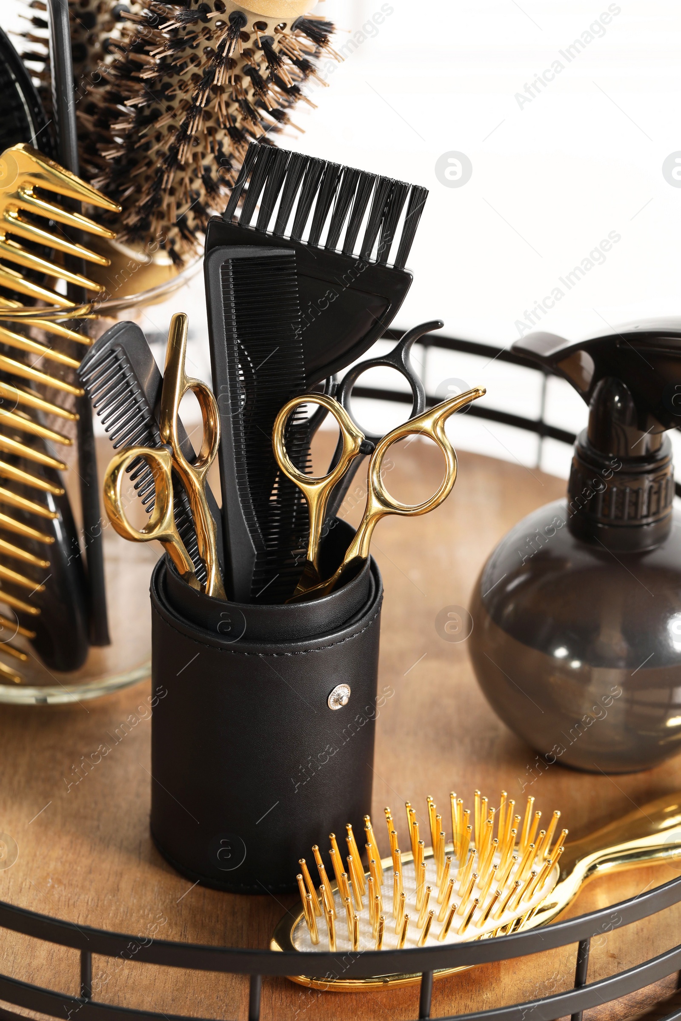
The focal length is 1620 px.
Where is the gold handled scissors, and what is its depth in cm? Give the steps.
Location: (180, 466)
Edge pixels: (175, 315), (192, 586)
Size in the image = √((192 − 175)² + (586 − 315)²) = 272 px
Physical size ≈ 8.5 cm
Depth = focal length × physical size / size in the image = 1620 × 8.5 / 272 = 50.6 cm
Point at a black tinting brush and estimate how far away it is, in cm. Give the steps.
Location: (330, 245)
Edge pixels: (267, 145), (381, 335)
Size in the image = √((381 − 267)² + (335 − 145)²) = 222 px
Physical size ≈ 7.1 cm
Depth = focal length × physical size / size in the image = 1620 × 7.1 / 222 = 51.8 cm
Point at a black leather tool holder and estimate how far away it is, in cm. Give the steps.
Location: (261, 726)
Edge pixels: (228, 888), (338, 521)
Size in the image = √((338 − 228)² + (888 − 521)²) = 383 px
Physical size ≈ 12.3 cm
Depth = focal length × physical size / size in the image = 1620 × 12.3 / 383 = 52.0 cm
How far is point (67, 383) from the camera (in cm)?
57.9
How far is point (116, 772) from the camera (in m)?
0.591
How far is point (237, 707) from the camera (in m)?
0.509
